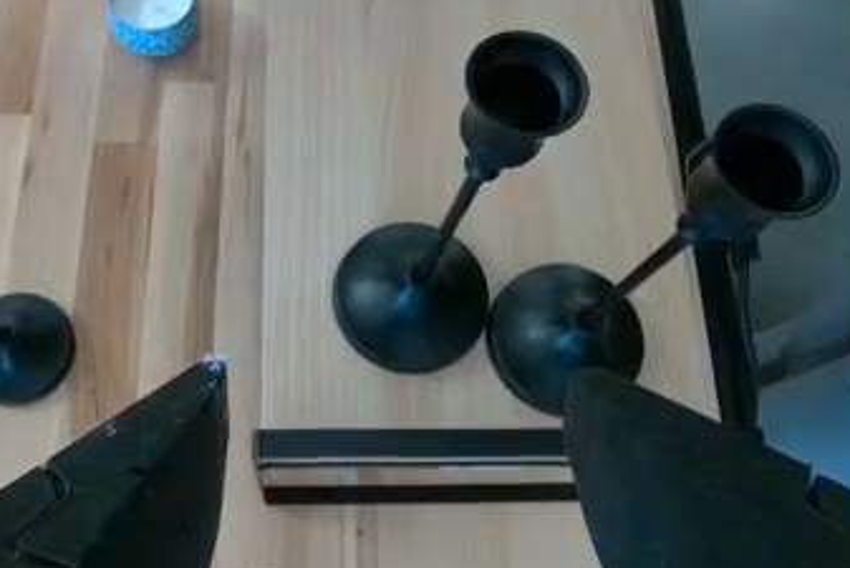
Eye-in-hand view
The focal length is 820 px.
Which way should the wrist camera pan, left or right, to bring the candlestick holder at (x=762, y=177) to the middle of the image?
right
Viewed in portrait after an anticlockwise quarter-turn, does the candlestick holder at (x=762, y=177) lie toward the top or bottom?
top
